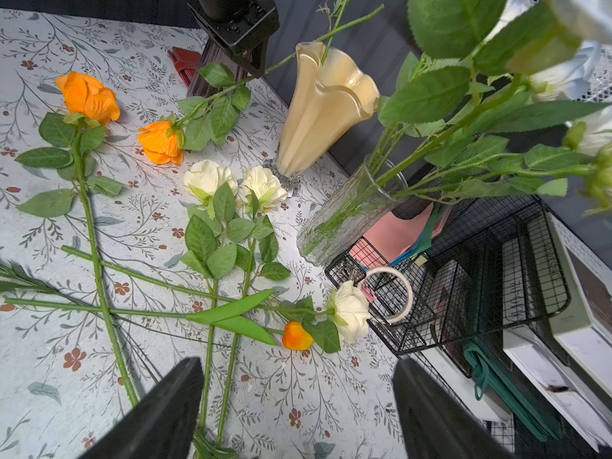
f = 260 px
- From the camera's point of view, is the point at (298,57) more than 0.8 metres away? Write 1 for yes and 0 for no.
- 0
- From the camera's point of view, is the point at (225,192) more than 0.86 metres away? Write 1 for yes and 0 for no.
- 0
- From the camera's point of view, is the point at (118,286) more than 0.13 metres away? Write 1 for yes and 0 for no.
- 1
